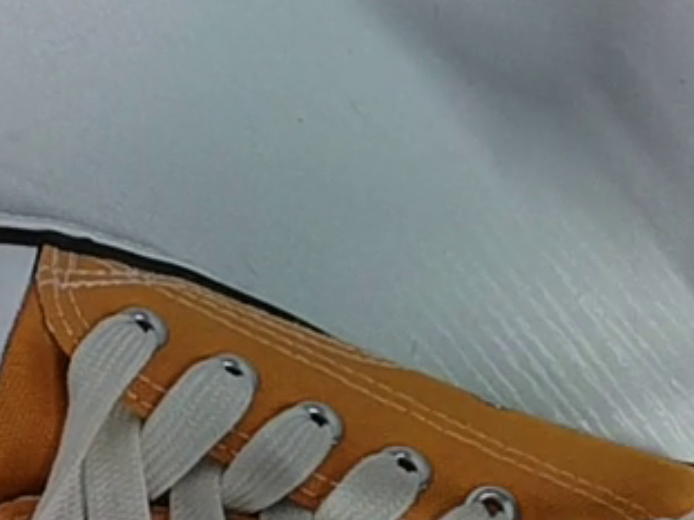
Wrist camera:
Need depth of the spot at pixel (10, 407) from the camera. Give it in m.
0.119 m.
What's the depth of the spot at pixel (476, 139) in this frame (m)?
0.205 m.
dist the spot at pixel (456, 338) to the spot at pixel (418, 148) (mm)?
51 mm.
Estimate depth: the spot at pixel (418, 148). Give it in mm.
199 mm.
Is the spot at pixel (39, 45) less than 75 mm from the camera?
No.
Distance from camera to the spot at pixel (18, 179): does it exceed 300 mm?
No.
